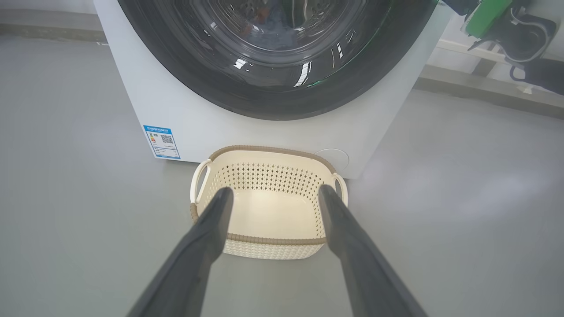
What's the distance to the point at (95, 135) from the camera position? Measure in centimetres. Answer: The distance from the camera to the point at (95, 135) is 60.9 centimetres.
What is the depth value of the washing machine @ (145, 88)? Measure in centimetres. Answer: The depth of the washing machine @ (145, 88) is 40.3 centimetres.
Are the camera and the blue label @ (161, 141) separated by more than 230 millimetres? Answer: Yes
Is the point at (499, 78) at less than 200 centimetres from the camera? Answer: Yes
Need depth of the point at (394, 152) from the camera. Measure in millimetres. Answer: From where the picture was taken, the point at (394, 152) is about 715 millimetres away.
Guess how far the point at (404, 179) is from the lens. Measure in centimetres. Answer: Relative to the camera, the point at (404, 179) sits at a depth of 63.2 centimetres.
